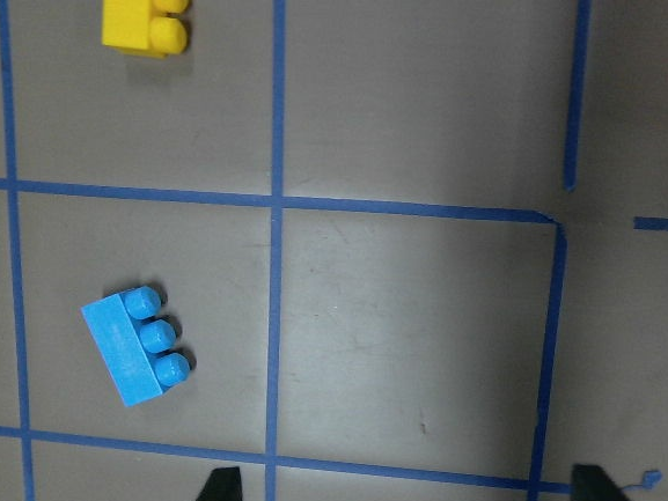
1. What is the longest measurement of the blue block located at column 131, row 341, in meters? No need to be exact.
0.09 m
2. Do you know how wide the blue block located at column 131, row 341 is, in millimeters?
62 mm
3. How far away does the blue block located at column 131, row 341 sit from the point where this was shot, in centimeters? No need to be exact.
46 cm
